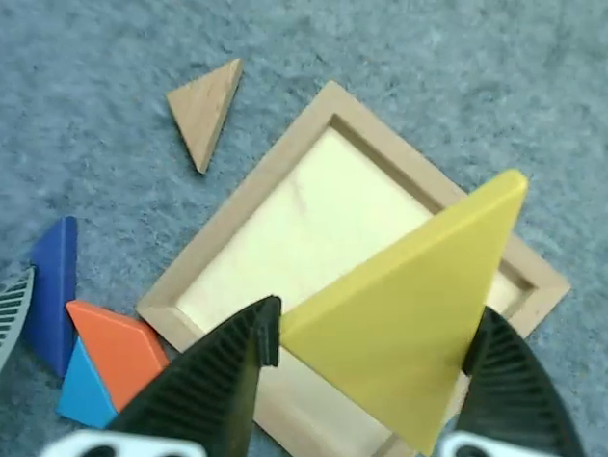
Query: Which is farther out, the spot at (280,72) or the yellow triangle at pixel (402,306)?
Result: spot at (280,72)
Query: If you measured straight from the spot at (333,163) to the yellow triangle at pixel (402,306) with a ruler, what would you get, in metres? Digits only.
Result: 0.087
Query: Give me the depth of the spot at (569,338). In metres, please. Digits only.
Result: 0.167
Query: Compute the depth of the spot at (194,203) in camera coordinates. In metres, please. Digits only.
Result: 0.182
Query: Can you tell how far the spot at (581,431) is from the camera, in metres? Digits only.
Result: 0.166
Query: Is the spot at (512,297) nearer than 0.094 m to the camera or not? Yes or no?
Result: no
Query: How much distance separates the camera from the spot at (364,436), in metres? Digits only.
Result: 0.172
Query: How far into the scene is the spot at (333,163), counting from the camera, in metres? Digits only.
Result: 0.174
